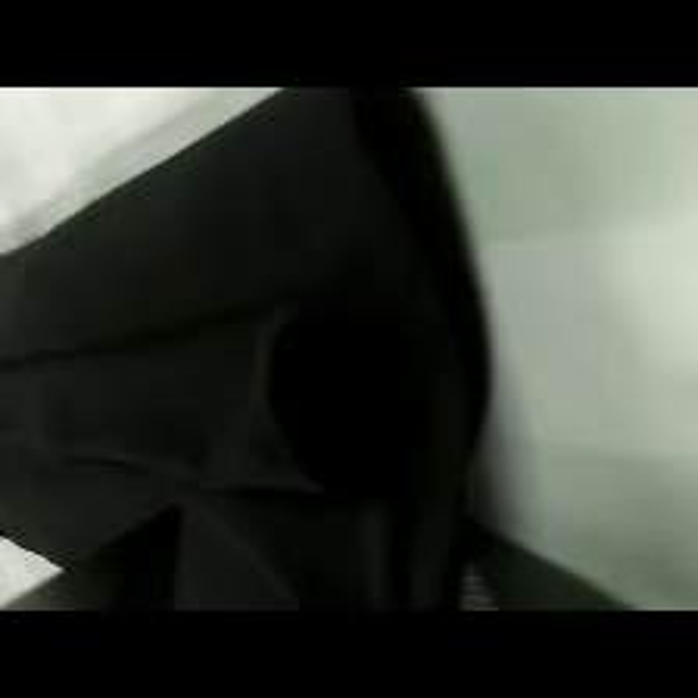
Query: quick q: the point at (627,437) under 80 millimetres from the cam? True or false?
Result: false
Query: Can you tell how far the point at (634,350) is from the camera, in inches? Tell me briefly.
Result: From where the picture was taken, the point at (634,350) is about 5.2 inches away.
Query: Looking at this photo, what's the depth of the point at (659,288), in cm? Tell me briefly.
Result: From the lens, the point at (659,288) is about 12.5 centimetres away.
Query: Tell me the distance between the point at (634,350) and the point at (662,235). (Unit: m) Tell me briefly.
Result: Taking depth into account, the point at (634,350) and the point at (662,235) are 0.022 metres apart.
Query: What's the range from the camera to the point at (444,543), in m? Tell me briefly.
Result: In this image, the depth of the point at (444,543) is roughly 0.181 metres.
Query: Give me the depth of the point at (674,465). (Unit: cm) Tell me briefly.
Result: The point at (674,465) appears at a camera distance of 13.5 centimetres.
